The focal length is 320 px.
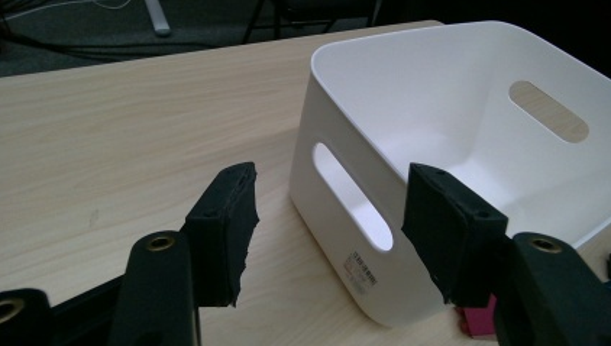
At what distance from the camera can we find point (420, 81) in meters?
0.318

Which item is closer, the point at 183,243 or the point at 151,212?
the point at 183,243

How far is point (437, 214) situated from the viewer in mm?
83

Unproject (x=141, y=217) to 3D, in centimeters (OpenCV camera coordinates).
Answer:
(-14.2, 3.9, 27.1)

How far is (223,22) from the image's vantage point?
1.710 m

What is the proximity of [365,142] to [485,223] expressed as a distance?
0.336 feet

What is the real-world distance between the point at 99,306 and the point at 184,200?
0.771 ft

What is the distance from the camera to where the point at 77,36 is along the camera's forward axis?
4.622 ft

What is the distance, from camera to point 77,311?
62 mm

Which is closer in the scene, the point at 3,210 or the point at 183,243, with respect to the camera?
the point at 183,243

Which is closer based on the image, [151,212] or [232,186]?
[232,186]

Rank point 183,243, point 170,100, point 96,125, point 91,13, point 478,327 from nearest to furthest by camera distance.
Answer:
point 183,243 → point 478,327 → point 96,125 → point 170,100 → point 91,13

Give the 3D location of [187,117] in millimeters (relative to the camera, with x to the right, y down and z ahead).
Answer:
(-133, -62, 354)

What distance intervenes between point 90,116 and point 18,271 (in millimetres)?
167

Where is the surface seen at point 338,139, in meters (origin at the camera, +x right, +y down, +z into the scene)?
(0.020, -0.020, 0.192)

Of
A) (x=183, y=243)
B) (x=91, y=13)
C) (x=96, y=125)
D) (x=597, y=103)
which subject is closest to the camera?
(x=183, y=243)

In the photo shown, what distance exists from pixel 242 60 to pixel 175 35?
135.1cm

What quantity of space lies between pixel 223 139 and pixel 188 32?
1504 mm

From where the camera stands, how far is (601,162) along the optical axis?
28.2 cm

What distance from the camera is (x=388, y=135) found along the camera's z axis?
14.33 inches

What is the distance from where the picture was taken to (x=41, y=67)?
124.4cm

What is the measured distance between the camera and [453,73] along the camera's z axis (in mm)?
333

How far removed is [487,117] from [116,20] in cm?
177.8
